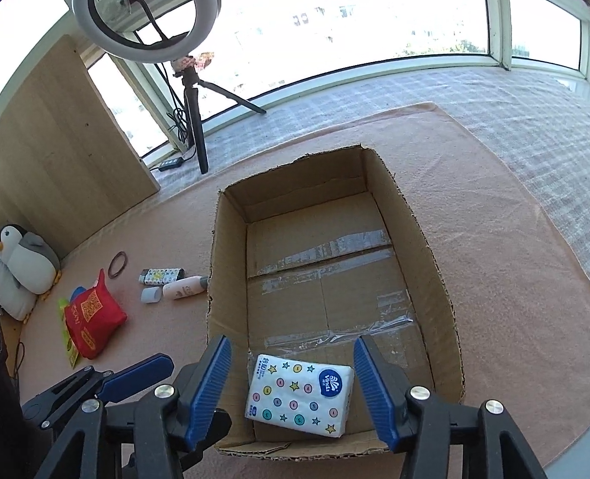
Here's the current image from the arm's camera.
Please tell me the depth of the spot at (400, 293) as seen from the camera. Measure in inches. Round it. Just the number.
9
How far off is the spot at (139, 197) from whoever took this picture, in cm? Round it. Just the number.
48
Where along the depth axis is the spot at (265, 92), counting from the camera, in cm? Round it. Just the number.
55
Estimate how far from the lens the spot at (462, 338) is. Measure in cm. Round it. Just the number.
18
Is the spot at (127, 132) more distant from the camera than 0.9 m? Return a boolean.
False
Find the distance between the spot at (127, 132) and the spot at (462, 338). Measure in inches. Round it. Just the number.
29
